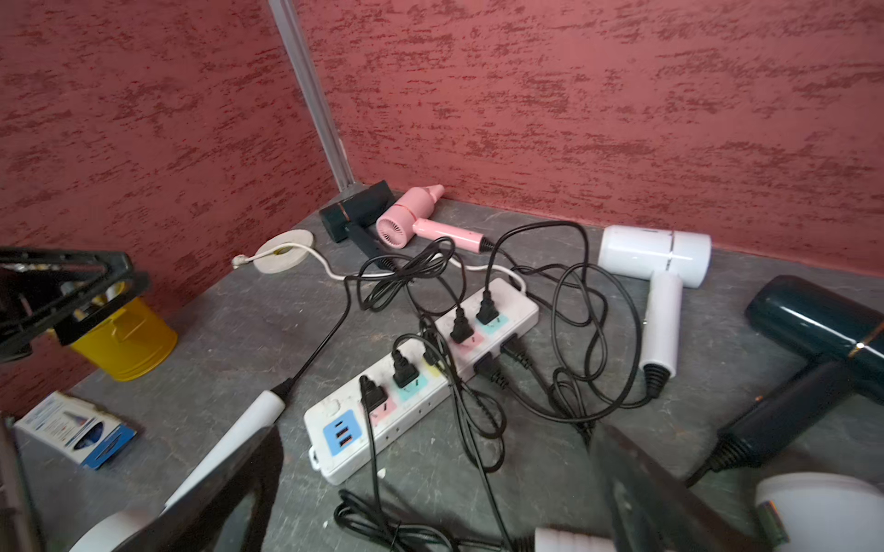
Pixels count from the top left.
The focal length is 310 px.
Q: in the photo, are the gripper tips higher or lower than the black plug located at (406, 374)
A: lower
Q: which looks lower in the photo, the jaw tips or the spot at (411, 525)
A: the spot at (411, 525)
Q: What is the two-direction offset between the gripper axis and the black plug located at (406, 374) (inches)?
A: 1.4 in left, 6.6 in down
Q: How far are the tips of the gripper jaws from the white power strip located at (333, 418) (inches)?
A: approximately 11.3 in
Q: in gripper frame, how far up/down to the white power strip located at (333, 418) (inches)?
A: 7.9 in down
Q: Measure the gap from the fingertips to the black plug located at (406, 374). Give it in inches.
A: approximately 10.5 in
